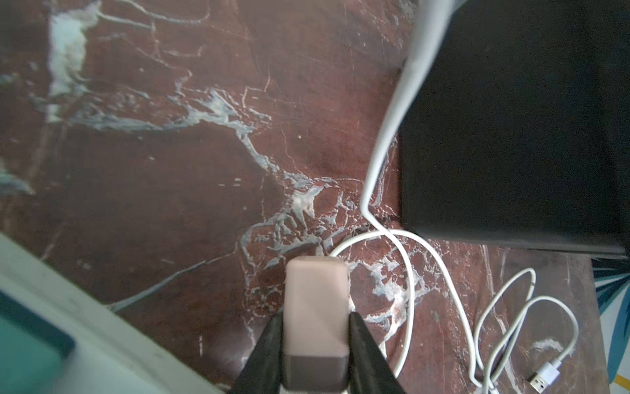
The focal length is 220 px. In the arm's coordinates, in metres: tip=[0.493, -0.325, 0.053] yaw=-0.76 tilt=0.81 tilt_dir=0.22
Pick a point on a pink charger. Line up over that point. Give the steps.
Pink charger: pixel (315, 306)
Going straight down, the gripper lands at: (314, 321)
Offset right in the picture: about -0.005 m
Offset up in the picture: about 0.009 m
Picture right, in the arm's axes = (cos(yaw), sin(yaw)) = (cos(-0.76), sin(-0.76)) = (0.725, -0.689)
Picture up, in the arm's axes = (-sin(yaw), cos(yaw)) = (0.689, 0.725)
Move = offset right * picture right + offset up * picture up = -0.005 * (0.725, -0.689) + 0.009 * (0.689, 0.725) = (0.003, 0.010) m
Target = tip + move = (0.493, -0.325) + (0.003, 0.010) = (0.496, -0.315) m
Distance to move = sqrt(0.003^2 + 0.010^2) = 0.010 m
Already lined up (within 0.02 m)? 0.010 < 0.02, so yes
